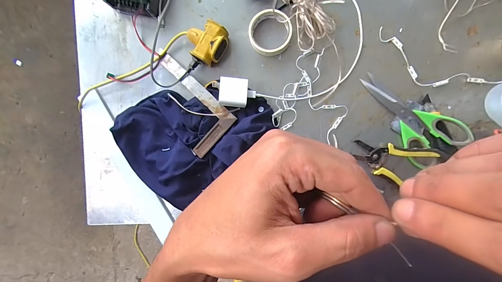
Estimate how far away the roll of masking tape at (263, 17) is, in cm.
50.1
